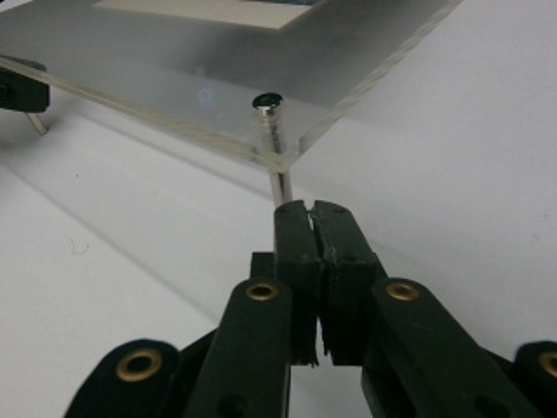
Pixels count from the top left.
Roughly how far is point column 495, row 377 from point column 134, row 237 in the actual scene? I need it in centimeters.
15.5 cm
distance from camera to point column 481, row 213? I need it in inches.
5.4 in
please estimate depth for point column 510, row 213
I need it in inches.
5.3 in
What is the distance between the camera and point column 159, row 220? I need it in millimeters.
176 mm
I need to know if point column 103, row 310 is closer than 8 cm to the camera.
No
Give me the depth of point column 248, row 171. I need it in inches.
7.1 in
